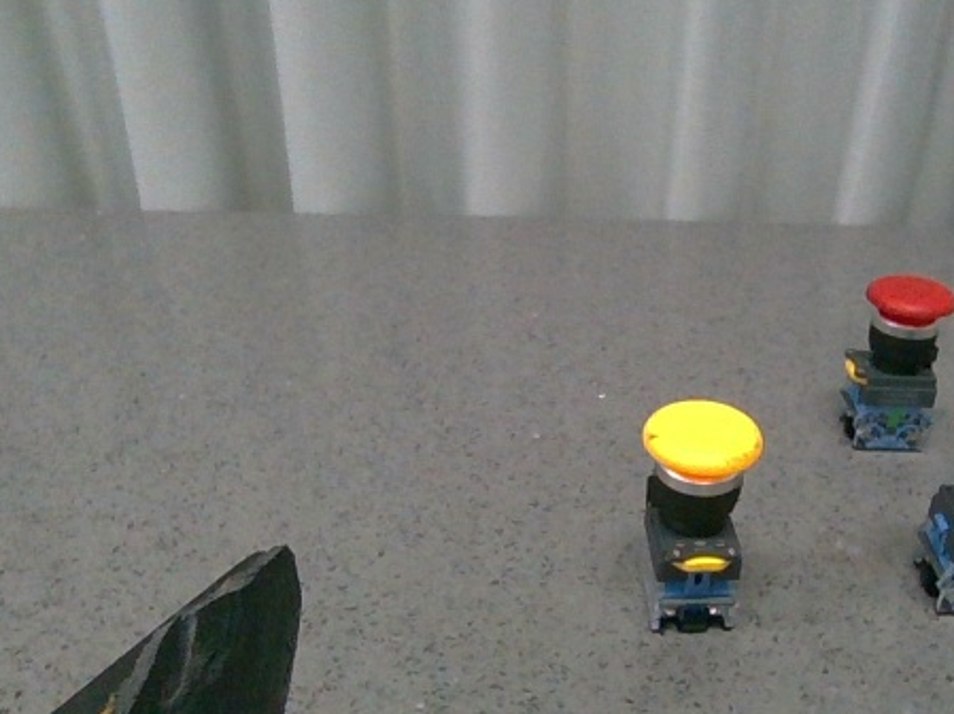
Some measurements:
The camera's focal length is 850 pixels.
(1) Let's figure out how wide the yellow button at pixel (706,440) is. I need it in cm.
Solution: 3.8
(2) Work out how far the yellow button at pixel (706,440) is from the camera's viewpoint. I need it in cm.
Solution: 27.0
